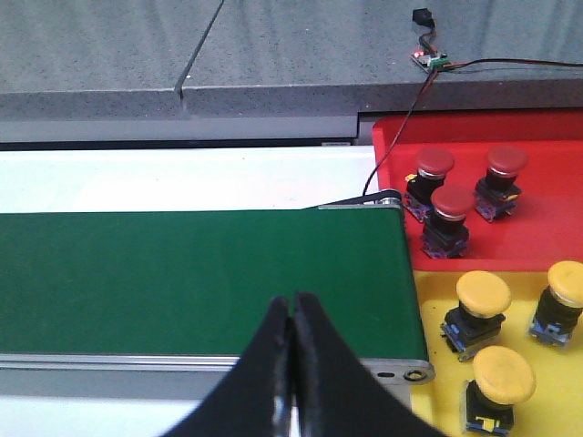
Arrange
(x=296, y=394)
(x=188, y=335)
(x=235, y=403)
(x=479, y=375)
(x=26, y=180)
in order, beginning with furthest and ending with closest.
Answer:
(x=26, y=180)
(x=188, y=335)
(x=479, y=375)
(x=296, y=394)
(x=235, y=403)

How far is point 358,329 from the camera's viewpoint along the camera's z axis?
12.76 inches

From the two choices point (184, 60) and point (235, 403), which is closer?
point (235, 403)

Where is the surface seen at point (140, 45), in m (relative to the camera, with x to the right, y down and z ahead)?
(-0.221, -0.234, 0.645)

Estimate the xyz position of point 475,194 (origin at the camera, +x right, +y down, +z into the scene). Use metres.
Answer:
(0.194, -0.016, 0.480)

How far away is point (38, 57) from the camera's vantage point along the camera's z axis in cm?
63.9

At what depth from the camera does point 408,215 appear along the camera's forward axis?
49.0 cm

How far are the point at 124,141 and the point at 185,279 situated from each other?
33.8cm

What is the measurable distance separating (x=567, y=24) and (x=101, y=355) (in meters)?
0.674

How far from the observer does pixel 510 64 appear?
52.8 centimetres

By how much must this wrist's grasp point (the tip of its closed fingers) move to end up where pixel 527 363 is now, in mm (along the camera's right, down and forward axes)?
(149, 67, 171)

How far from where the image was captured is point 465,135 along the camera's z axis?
0.568m

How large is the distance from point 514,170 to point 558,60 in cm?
19.9

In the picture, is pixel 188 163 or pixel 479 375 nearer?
pixel 479 375

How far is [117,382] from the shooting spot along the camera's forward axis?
0.383 m

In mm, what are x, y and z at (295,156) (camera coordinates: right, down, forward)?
(1, -70, 592)

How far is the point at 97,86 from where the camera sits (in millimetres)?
564

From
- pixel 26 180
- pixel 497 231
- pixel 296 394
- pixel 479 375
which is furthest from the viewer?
pixel 26 180

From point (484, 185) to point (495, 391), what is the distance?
0.790 feet

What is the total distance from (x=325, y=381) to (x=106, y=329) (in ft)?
1.019

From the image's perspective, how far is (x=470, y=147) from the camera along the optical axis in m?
0.568

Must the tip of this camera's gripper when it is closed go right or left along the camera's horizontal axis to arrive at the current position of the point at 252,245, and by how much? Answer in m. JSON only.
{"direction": "left", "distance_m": 0.037}

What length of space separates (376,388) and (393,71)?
518 millimetres

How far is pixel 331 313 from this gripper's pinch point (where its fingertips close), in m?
0.225

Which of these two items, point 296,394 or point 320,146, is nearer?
point 296,394

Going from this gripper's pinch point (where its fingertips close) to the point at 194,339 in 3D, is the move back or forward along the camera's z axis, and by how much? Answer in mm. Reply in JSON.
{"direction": "forward", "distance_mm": 212}

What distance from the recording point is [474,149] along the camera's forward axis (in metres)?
0.565
